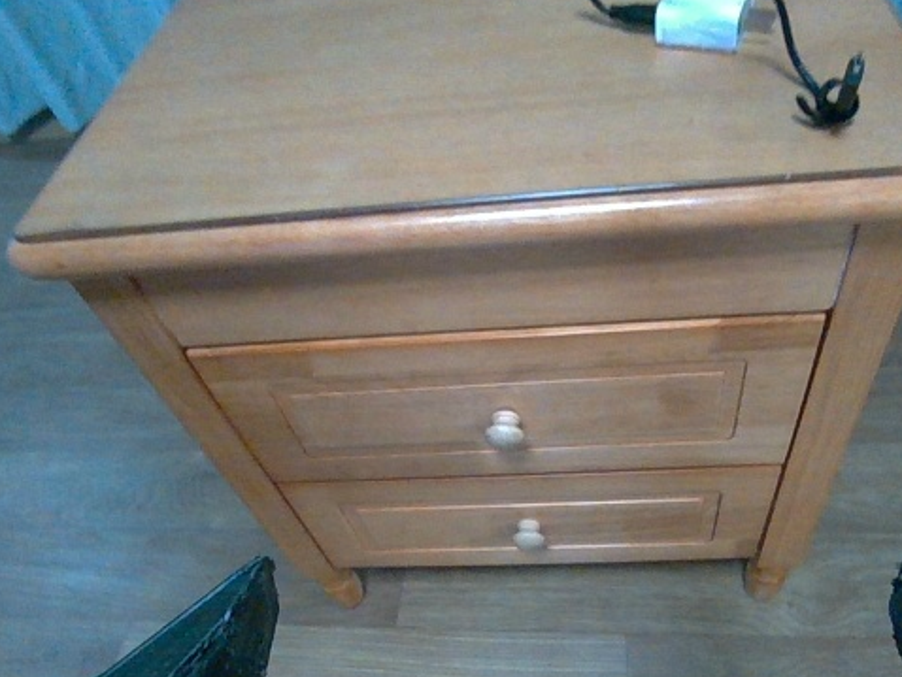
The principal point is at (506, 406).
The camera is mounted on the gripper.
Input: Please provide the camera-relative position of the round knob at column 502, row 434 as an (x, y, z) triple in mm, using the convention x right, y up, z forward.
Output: [-2, -17, 466]
